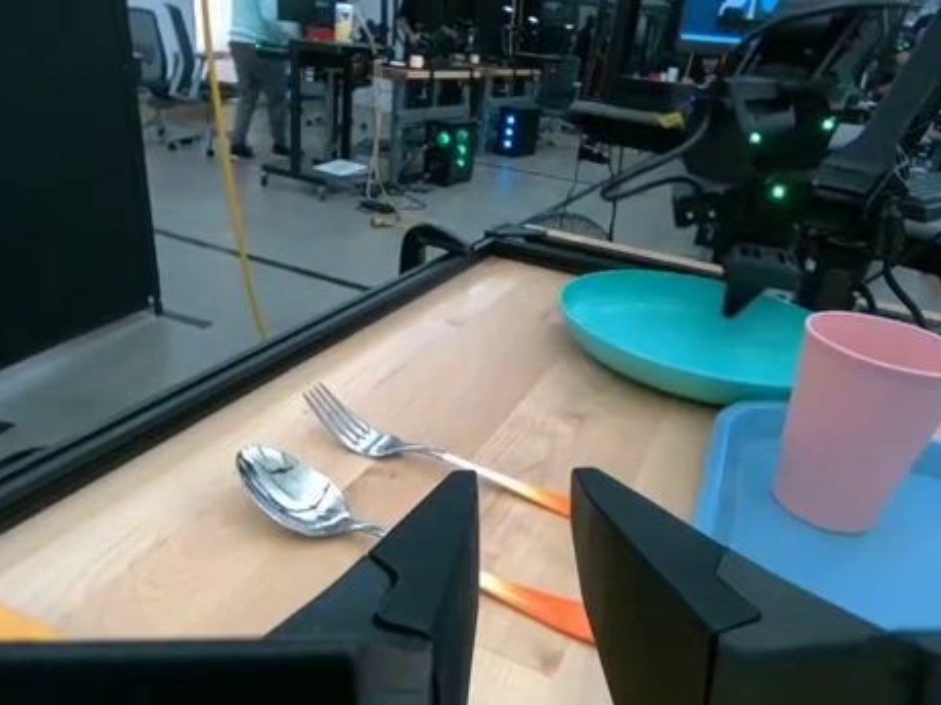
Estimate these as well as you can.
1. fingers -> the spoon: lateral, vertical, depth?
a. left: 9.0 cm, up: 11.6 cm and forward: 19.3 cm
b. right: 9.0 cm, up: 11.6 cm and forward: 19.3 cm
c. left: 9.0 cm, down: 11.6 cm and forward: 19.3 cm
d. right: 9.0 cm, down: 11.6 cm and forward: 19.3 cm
c
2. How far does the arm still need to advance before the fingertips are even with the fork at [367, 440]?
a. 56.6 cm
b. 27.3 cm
b
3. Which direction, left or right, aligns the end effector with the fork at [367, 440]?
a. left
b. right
a
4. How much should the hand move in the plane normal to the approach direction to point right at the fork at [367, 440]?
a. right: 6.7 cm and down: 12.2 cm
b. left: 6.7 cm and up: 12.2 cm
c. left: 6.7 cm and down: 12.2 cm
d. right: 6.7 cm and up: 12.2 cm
c
